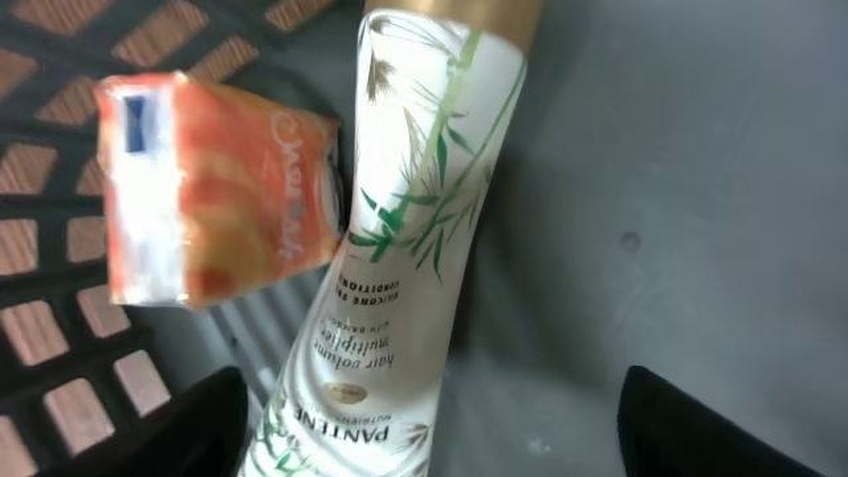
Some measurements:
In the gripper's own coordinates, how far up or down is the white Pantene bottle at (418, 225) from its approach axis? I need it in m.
Up by 0.024 meters.

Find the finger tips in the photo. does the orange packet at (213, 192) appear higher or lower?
Higher.

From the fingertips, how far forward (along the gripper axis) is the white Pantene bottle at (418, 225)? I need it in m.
Roughly 0.037 meters.

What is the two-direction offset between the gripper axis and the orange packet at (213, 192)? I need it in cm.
Left by 4.8 centimeters, up by 3.8 centimeters.

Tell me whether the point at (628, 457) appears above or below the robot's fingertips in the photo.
Below.

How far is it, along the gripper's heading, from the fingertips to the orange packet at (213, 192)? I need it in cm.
Roughly 2.3 centimeters.

